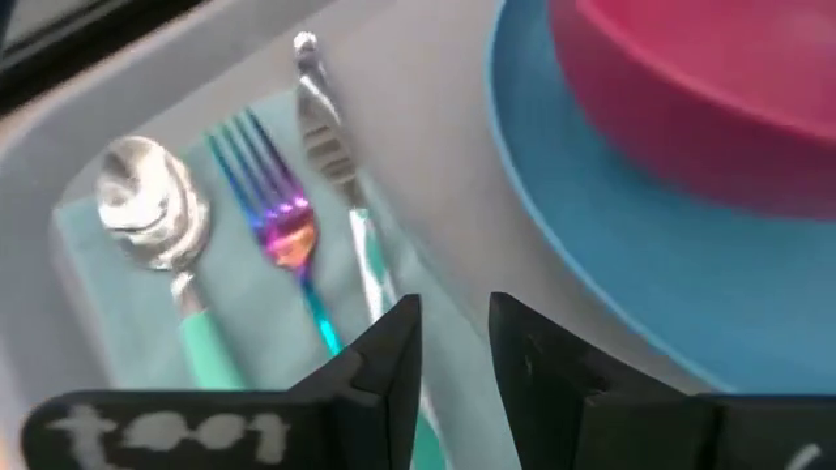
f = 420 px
Q: Work out how the tool tip must move in its own frame to touch the knife at [327, 157].
A. 4.9 centimetres left, 2.7 centimetres down and 8.1 centimetres forward
B. 4.9 centimetres left, 2.7 centimetres up and 8.1 centimetres forward
C. 4.9 centimetres right, 2.7 centimetres up and 8.1 centimetres forward
D. 4.9 centimetres right, 2.7 centimetres down and 8.1 centimetres forward
A: B
Q: I want to know how far the teal napkin at [119, 299] is from the camera.
A. 8.4 centimetres
B. 5.9 centimetres
C. 11.8 centimetres
D. 16.6 centimetres
A: D
Q: What planar move lines the claw up with the spoon at [150, 209], no forward motion?
A. 11.5 centimetres right and 1.0 centimetres up
B. 11.5 centimetres left and 1.0 centimetres up
A: B
Q: From the wrist camera view, is the fork at [282, 223] on the gripper's left side?
A. Yes
B. No
A: A
Q: how far do the fingers have to go forward to get to the fork at [282, 223]
A. 5.9 centimetres
B. 12.9 centimetres
A: A
Q: remaining gripper advance to the spoon at [150, 209]?
A. 3.3 centimetres
B. 6.0 centimetres
A: B
Q: Side offset from my fingertips to the teal napkin at [119, 299]?
A. 13.0 centimetres left
B. 13.0 centimetres right
A: A
